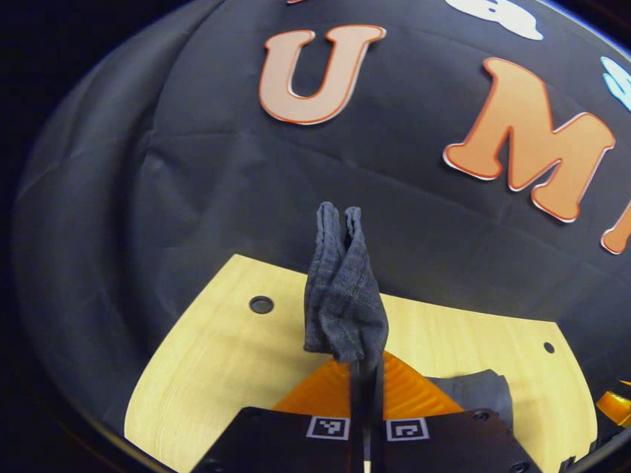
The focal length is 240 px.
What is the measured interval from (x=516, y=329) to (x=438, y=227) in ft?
1.55

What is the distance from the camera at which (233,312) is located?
455 millimetres

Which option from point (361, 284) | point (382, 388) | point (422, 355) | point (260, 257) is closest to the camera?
point (382, 388)

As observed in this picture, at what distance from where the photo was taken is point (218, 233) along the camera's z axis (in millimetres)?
627

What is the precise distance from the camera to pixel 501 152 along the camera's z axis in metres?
0.31

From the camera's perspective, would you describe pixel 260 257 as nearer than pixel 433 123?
No

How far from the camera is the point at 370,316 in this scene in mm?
127

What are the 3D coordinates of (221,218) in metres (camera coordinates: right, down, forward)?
(-0.247, -0.054, 0.594)

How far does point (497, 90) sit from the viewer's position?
0.25 m

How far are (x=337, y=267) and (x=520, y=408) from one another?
23.57 inches

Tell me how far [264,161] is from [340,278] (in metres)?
0.42

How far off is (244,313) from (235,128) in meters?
0.44

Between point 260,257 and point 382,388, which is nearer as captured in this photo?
point 382,388

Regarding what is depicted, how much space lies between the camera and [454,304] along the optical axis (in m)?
0.55

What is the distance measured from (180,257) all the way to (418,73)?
0.79 m

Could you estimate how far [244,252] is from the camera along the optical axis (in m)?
0.65

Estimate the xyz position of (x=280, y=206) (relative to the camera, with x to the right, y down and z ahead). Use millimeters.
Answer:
(-80, -75, 530)

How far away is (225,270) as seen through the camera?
56.8 centimetres

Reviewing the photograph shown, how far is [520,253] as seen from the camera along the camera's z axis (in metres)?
0.40

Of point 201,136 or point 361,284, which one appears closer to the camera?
point 361,284

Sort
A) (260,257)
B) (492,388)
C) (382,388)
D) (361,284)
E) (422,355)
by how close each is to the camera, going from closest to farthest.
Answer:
(382,388), (361,284), (492,388), (422,355), (260,257)

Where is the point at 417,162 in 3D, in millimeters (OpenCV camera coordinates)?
(176, -155, 386)

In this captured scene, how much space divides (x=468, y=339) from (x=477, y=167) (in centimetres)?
45.8
